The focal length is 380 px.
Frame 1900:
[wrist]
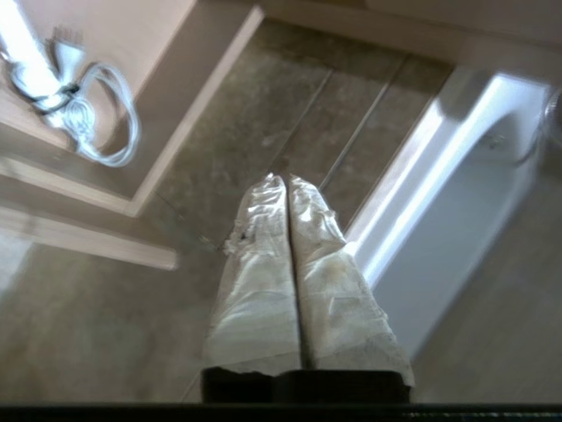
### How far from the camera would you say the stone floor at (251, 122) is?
0.566 metres

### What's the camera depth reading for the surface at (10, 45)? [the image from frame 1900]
0.397 metres

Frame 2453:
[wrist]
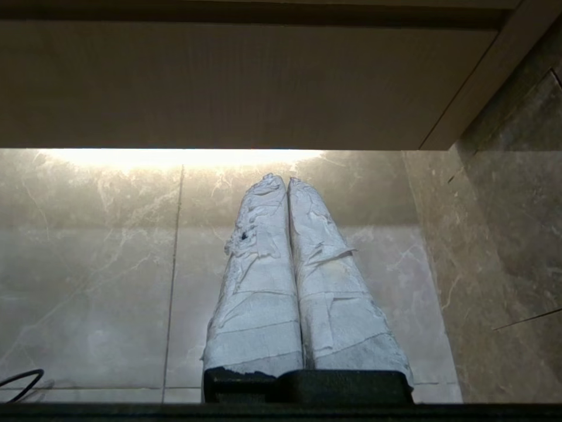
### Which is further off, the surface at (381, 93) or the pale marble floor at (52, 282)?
the pale marble floor at (52, 282)

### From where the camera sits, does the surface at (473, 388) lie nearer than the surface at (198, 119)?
nope

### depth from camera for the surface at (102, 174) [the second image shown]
0.807 metres

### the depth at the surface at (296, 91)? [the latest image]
0.564 metres

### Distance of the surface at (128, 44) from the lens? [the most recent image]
0.464 metres

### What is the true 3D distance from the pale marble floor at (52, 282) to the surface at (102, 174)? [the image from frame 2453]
0.249 metres

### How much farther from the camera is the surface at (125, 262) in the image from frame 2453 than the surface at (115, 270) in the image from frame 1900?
0.158 metres

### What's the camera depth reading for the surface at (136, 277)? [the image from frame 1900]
0.559 metres

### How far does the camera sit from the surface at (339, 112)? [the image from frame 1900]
0.509 metres

